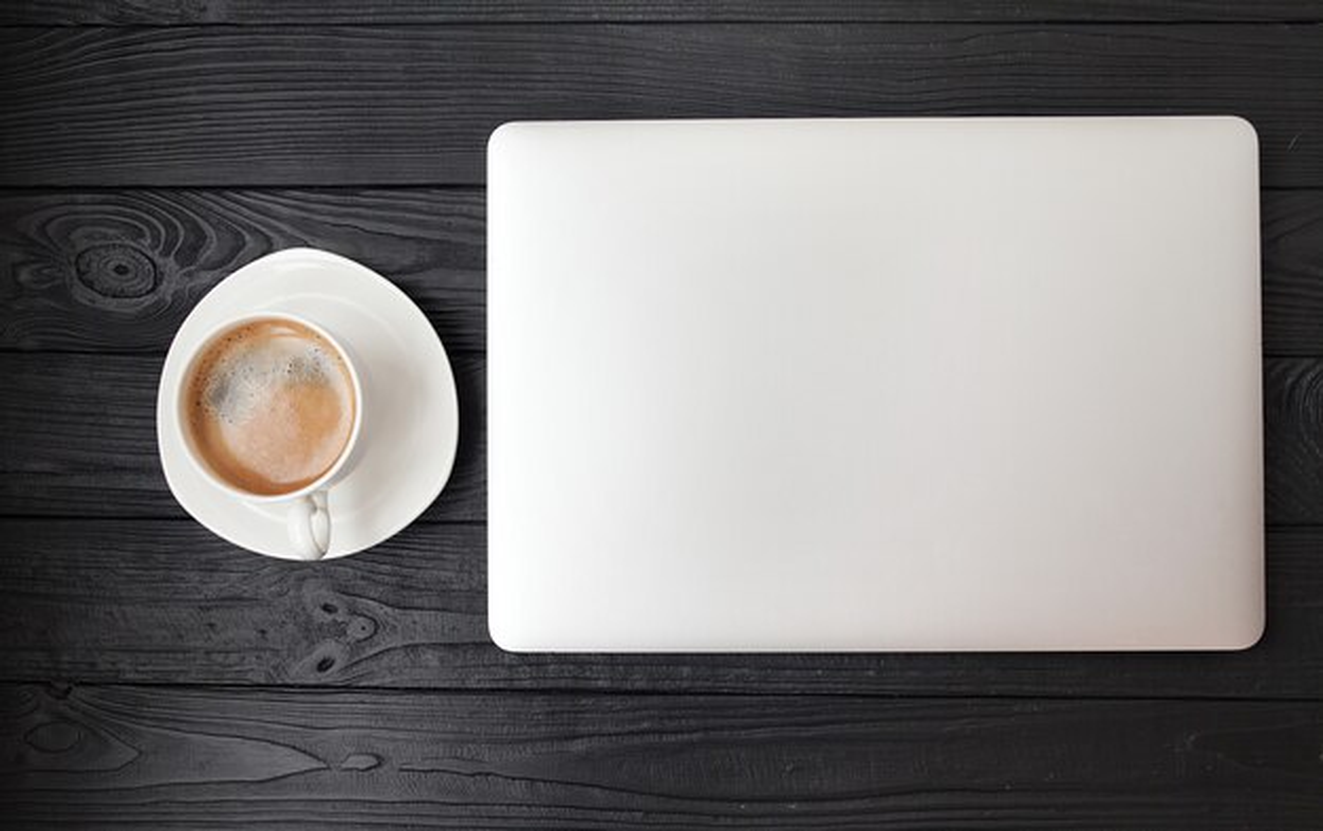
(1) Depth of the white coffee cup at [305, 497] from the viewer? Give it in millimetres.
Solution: 782 millimetres
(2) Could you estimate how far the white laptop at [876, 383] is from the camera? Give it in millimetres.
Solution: 764 millimetres
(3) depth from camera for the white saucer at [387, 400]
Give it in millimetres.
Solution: 811 millimetres
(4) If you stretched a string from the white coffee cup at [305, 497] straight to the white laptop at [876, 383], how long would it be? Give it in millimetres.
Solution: 256 millimetres
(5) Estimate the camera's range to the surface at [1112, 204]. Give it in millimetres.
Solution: 768 millimetres
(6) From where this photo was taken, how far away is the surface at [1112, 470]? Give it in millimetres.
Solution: 767 millimetres
